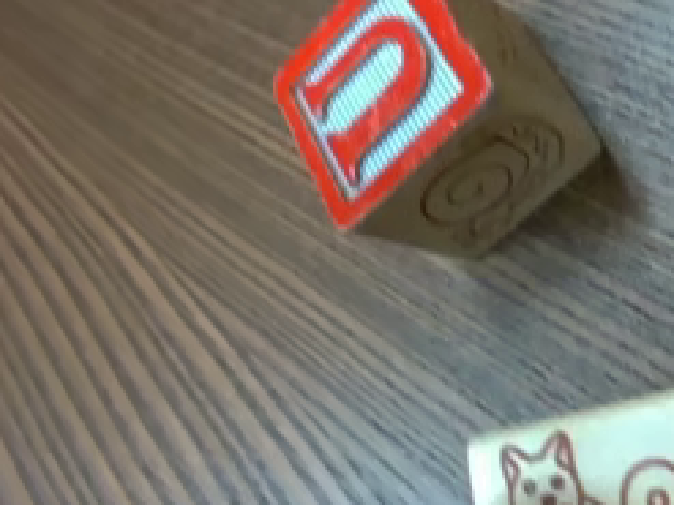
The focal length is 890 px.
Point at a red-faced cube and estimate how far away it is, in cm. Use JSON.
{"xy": [443, 135], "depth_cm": 11.1}
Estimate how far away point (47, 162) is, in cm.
22.6
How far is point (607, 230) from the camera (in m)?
0.129
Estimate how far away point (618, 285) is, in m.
0.126
